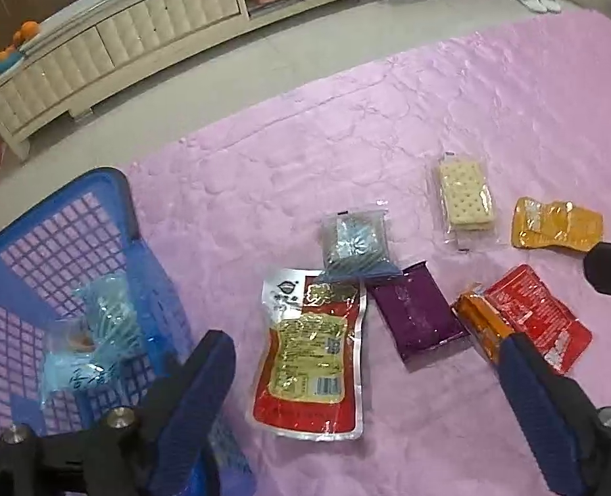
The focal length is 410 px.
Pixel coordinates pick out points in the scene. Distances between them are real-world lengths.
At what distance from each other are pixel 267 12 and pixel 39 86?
0.97 metres

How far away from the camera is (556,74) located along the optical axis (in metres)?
0.42

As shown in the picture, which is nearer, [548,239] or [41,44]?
[548,239]

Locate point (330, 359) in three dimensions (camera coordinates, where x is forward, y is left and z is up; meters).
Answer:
(0.288, -0.017, -0.082)

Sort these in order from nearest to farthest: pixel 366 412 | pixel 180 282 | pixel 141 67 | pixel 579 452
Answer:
pixel 579 452
pixel 366 412
pixel 180 282
pixel 141 67

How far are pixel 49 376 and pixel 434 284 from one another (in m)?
0.32

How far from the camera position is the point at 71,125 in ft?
4.70

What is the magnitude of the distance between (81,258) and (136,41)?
52.54 inches

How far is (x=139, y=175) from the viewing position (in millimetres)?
461

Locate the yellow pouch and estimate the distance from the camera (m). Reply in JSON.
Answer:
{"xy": [555, 223], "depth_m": 0.309}

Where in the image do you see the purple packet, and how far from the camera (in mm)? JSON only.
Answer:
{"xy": [416, 314], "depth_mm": 294}

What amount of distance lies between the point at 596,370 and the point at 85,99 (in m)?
1.72

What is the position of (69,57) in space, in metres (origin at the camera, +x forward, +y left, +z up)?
(1.205, 0.918, 0.684)

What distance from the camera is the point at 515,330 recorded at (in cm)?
26.1

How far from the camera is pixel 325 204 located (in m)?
0.38

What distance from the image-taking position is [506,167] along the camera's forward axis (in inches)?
14.11

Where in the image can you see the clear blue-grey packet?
(354,241)

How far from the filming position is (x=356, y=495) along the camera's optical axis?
235 mm

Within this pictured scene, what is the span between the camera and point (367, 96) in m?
0.46

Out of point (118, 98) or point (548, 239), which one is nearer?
point (548, 239)

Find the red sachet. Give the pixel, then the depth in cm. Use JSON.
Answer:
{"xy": [539, 314], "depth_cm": 27.0}

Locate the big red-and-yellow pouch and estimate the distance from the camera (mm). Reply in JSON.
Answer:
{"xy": [311, 353], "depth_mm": 292}

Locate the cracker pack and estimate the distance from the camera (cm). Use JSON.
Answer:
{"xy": [466, 195], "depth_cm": 33.3}
